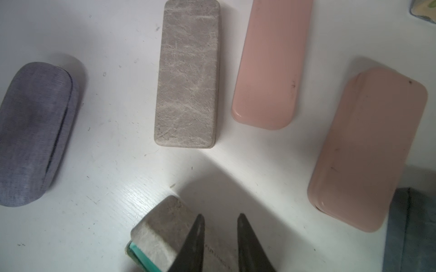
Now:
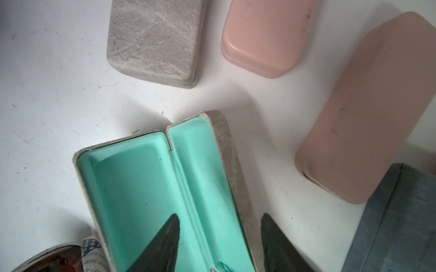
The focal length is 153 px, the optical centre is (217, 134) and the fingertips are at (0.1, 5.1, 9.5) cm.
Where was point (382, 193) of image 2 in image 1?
[398, 218]
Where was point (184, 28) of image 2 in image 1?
[205, 111]
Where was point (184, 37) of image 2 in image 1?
[205, 117]
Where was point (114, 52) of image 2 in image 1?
[159, 135]
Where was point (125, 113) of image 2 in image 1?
[164, 172]
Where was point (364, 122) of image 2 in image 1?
[359, 158]
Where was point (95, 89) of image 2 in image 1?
[142, 157]
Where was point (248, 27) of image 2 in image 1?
[250, 101]
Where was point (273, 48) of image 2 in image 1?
[271, 112]
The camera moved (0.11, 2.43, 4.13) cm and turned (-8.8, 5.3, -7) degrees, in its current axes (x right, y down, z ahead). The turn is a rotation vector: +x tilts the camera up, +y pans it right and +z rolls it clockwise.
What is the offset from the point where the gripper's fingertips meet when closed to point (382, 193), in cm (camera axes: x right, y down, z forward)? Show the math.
Match in image 1: (398, 218)
Lens distortion: small
Without the rotation = (398, 218) rotated by (8.8, -5.3, 7) degrees = (348, 201)
Disparity in x = 348 - 382 = -34 px
Pixels from centre = 348 - 217 = 131 px
Depth = (focal length * move right - pixels from centre * move ahead) / disparity = (153 * 0.11 - 131 * 4.13) / (-34) = (16.83 - 541.03) / (-34) = -524.2 / (-34) = 15.4 cm
Right of the camera ~ 16.7 cm
Down from the camera ~ 5.5 cm
From the fingertips = (right, down, depth) - fingertips = (16.7, 5.5, 15.4) - (0.1, 5.1, 9.5) = (16.6, 0.4, 5.9) cm
Between the fingers? no
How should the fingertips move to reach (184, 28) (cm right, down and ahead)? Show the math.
Match in image 1: (205, 111)
Lens distortion: small, but non-square pixels can throw off triangulation
Depth by eye ~ 11.4 cm
Right of the camera ~ -2.5 cm
Down from the camera ~ -7.4 cm
From the fingertips = (right, down, depth) - fingertips = (-2.5, -7.4, 11.4) - (0.1, 5.1, 9.5) = (-2.6, -12.5, 1.9) cm
Between the fingers? no
